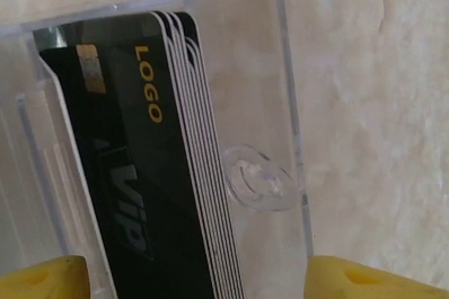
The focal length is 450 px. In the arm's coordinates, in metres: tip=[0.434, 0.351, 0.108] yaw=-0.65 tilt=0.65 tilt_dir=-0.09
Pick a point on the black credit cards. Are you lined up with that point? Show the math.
Black credit cards: at (144, 208)
Where the gripper would land if lowered vertically: (198, 277)
Error right in the picture ≈ -0.005 m
Error up in the picture ≈ 0.012 m
Picture right, in the arm's axes = (cos(yaw), sin(yaw)) = (cos(-0.65), sin(-0.65)) = (0.796, -0.605)
Picture up, in the arm's axes = (-sin(yaw), cos(yaw)) = (0.605, 0.796)
Move = error right × picture right + error up × picture up = -0.005 × (0.796, -0.605) + 0.012 × (0.605, 0.796) = (0.003, 0.013) m
Goal = tip + move = (0.434, 0.351) + (0.003, 0.013) = (0.437, 0.364) m
Length of the move = √(0.003² + 0.013²) = 0.013 m
Lined up (within 0.02 m)? 0.013 < 0.02, so yes
